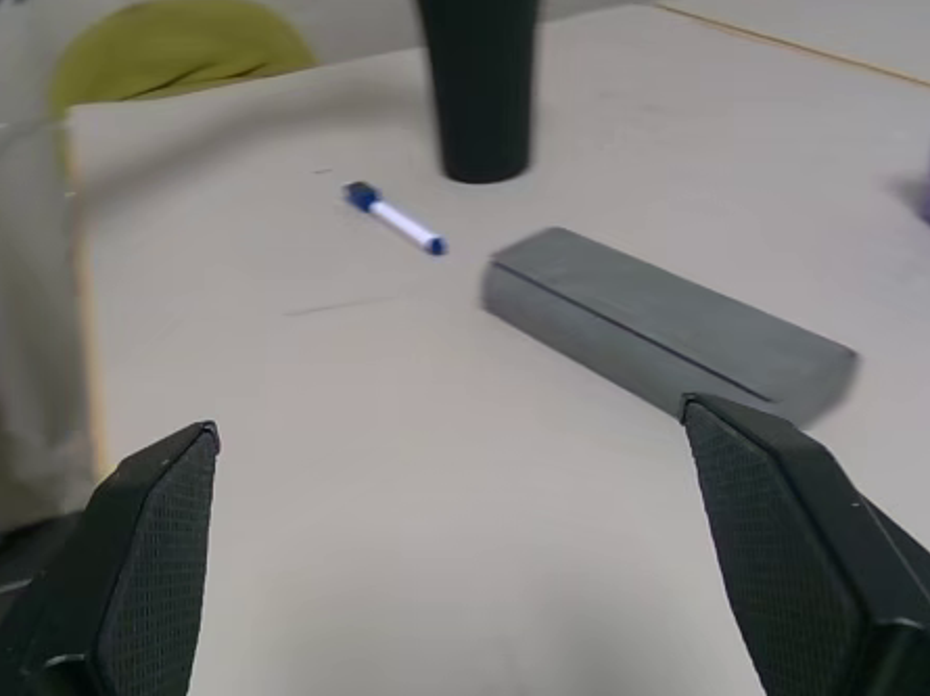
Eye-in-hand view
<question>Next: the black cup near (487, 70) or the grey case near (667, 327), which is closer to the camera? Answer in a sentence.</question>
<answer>Of the black cup near (487, 70) and the grey case near (667, 327), the lower depth value goes to the grey case.</answer>
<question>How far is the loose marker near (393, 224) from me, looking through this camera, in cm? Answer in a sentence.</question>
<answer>The loose marker near (393, 224) has a depth from the camera of 48.8 cm.</answer>
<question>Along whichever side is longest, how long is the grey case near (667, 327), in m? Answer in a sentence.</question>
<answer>The maximum extent of the grey case near (667, 327) is roughly 0.158 m.</answer>
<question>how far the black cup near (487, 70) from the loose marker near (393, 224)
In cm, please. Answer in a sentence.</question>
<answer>A string stretched from the black cup near (487, 70) to the loose marker near (393, 224) would measure 10.6 cm.</answer>
